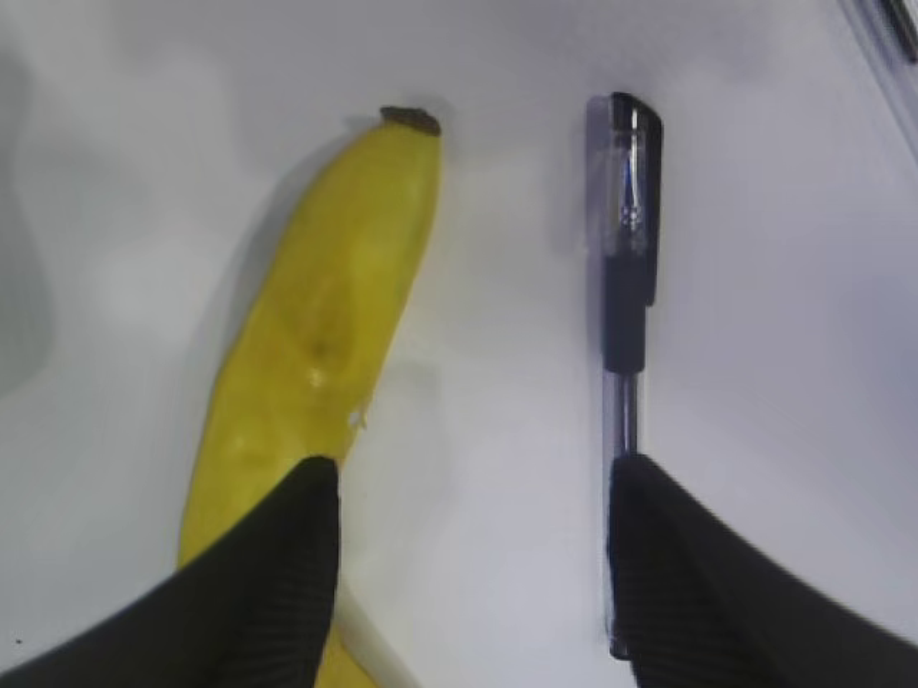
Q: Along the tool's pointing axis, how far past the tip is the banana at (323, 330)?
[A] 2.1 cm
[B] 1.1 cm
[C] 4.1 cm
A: C
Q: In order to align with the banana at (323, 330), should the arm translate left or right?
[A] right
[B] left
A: B
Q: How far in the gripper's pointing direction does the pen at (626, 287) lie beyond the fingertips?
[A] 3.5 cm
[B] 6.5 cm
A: B
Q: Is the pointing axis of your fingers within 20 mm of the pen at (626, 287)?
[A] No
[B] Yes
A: A
